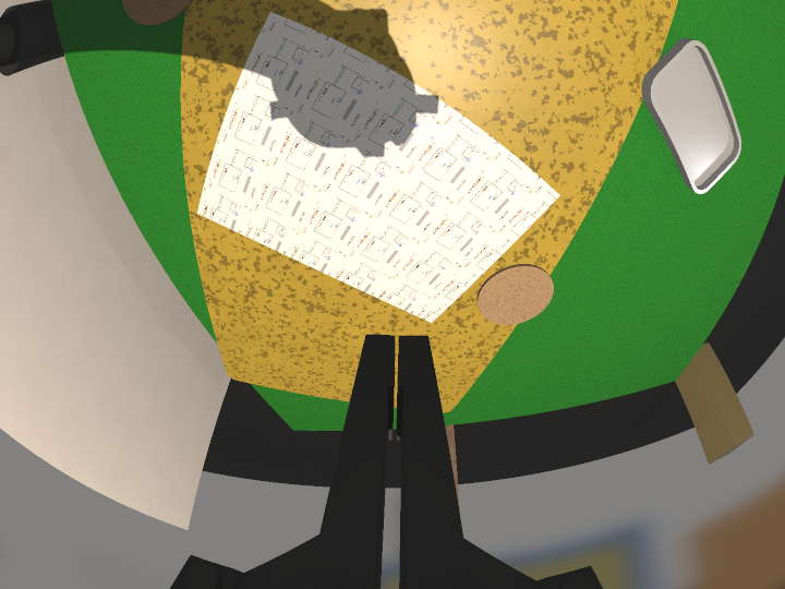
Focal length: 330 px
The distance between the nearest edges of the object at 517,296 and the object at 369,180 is 0.4 inches.
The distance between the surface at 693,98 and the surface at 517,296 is 11.8 inches.
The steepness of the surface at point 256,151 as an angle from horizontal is 0 deg.
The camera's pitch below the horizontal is 47 deg.
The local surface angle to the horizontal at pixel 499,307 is 0 deg.
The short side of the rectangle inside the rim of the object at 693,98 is 3.5 inches.
